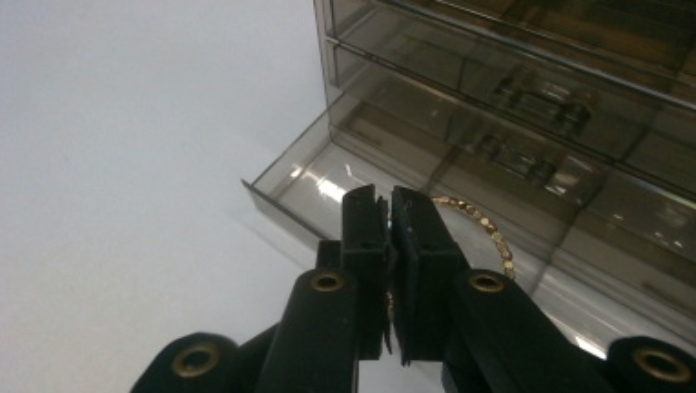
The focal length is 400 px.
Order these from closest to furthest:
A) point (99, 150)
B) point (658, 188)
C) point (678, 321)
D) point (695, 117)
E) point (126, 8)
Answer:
point (695, 117)
point (658, 188)
point (678, 321)
point (99, 150)
point (126, 8)

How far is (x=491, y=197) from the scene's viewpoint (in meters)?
0.230

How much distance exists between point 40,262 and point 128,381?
9.7cm

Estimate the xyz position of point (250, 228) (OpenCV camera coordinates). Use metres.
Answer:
(-0.057, 0.019, 0.232)

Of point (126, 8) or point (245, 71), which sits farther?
point (126, 8)

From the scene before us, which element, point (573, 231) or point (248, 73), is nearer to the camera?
point (573, 231)

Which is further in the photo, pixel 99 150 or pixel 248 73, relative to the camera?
pixel 248 73

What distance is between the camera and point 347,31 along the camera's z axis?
20.0cm

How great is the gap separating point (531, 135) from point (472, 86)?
3.3 cm

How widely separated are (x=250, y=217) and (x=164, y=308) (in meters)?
0.067

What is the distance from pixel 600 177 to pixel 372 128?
14.0 centimetres

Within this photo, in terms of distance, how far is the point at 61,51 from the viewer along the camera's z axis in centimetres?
34.4

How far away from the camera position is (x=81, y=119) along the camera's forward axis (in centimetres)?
29.4

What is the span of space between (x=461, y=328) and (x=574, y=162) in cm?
12.9

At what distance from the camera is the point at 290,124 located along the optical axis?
10.88 inches

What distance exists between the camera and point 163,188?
0.252 m

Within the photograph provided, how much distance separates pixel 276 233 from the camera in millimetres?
229

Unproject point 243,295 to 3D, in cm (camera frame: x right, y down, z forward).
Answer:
(-5.6, 5.3, 20.9)

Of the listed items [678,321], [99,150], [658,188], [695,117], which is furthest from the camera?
[99,150]

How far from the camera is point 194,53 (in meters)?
0.329

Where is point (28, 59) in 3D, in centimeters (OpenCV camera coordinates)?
(-27.9, -12.0, 34.1)

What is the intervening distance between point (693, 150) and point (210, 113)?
26.9cm

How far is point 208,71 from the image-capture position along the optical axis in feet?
1.031
